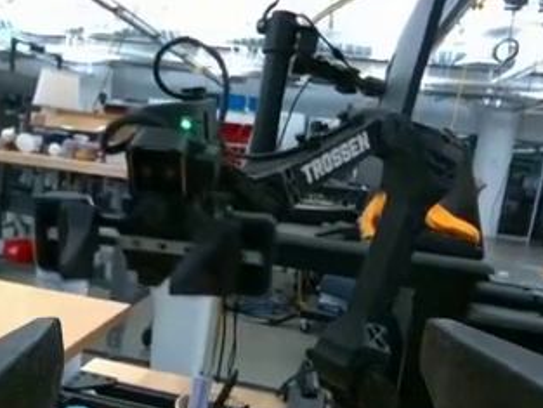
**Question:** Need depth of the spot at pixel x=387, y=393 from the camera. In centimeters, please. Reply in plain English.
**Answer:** The spot at pixel x=387, y=393 is at a depth of 66.1 centimeters.

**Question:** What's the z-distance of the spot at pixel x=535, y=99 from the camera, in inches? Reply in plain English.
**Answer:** In camera coordinates, the spot at pixel x=535, y=99 has a depth of 208.0 inches.

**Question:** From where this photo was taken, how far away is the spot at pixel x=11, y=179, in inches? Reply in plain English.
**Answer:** The distance from the camera to the spot at pixel x=11, y=179 is 134.9 inches.

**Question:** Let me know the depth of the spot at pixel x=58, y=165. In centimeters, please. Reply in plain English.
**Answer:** Looking through the camera, the spot at pixel x=58, y=165 is about 241.5 centimeters away.

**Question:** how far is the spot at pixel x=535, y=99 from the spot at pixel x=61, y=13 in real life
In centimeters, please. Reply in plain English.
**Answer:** Straight-line distance, the spot at pixel x=61, y=13 to the spot at pixel x=535, y=99: 437.1 centimeters.

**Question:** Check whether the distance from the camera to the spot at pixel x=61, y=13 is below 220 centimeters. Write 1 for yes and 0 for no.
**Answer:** 0

